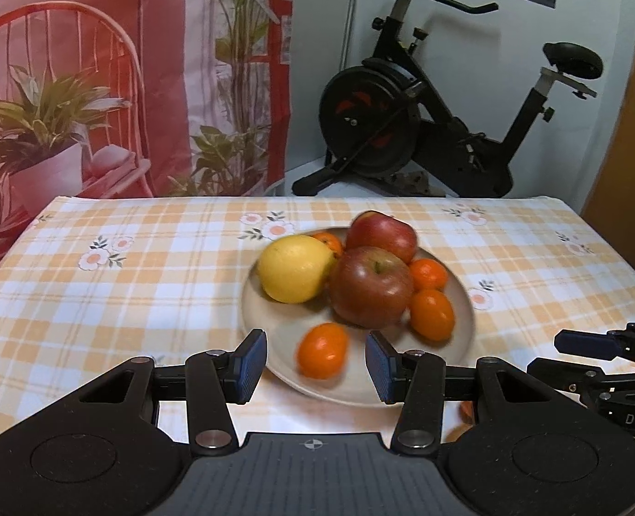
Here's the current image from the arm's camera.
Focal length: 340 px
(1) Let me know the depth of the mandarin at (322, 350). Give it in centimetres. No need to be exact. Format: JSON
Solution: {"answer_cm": 22}
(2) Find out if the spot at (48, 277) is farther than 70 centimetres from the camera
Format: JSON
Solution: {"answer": false}
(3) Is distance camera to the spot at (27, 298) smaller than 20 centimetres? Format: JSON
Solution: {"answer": false}
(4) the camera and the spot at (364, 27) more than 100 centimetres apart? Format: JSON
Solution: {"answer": true}
